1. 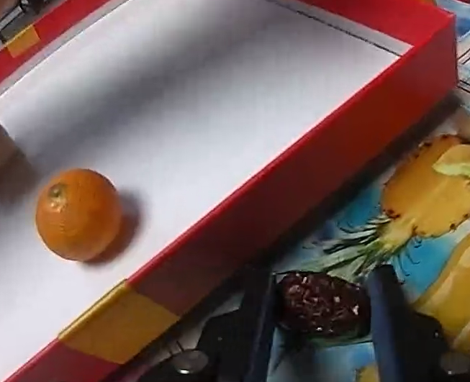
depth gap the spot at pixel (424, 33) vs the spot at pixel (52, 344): 1.3 inches.
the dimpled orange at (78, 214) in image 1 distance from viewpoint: 5.3 inches.
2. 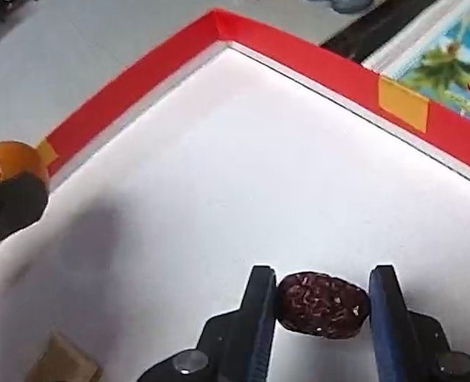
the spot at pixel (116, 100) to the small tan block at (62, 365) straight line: 5.7 inches.
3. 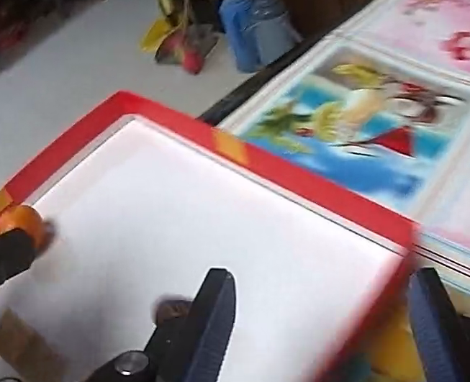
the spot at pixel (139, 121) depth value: 13.5 inches.
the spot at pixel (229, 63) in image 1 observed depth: 7.7 inches.
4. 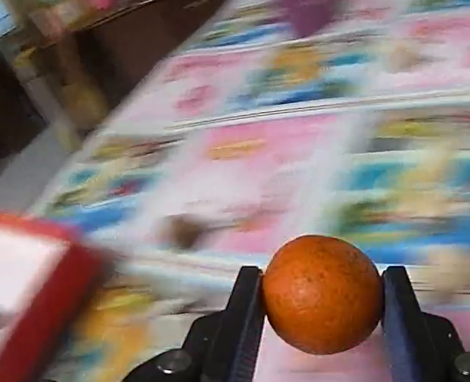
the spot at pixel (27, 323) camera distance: 9.3 inches.
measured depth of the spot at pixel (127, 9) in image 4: 60.0 inches.
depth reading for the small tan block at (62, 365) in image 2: 5.7 inches.
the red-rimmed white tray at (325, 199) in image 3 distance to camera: 8.4 inches.
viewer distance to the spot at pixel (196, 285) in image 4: 9.7 inches.
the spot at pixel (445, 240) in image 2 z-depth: 5.6 inches.
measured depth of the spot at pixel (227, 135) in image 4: 14.0 inches.
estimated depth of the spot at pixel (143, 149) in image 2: 8.9 inches.
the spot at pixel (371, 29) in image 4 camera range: 15.4 inches.
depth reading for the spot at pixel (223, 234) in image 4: 10.5 inches.
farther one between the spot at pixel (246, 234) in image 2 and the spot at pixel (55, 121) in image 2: The spot at pixel (55, 121) in image 2.
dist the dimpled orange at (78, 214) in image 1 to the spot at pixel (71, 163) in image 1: 2.6 inches.
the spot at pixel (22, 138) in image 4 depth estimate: 140.5 inches.
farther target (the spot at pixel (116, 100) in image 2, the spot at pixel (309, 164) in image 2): The spot at pixel (116, 100) in image 2.
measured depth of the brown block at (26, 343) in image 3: 8.5 inches.
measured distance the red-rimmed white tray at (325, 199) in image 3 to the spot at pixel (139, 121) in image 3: 7.3 inches.
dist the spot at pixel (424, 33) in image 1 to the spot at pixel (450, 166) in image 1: 1.9 inches.
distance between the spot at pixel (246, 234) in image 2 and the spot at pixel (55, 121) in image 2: 69.6 inches.
